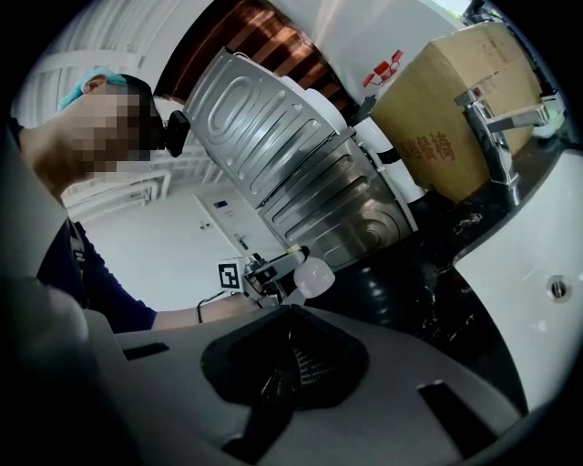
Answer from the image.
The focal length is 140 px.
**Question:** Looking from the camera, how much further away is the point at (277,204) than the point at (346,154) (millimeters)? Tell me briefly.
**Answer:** Approximately 166 millimetres.

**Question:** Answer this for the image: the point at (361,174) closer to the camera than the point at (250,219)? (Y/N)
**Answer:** Y

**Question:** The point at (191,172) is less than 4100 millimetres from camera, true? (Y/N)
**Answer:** Y

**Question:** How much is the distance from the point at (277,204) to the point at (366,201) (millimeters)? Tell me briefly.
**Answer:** approx 358 millimetres

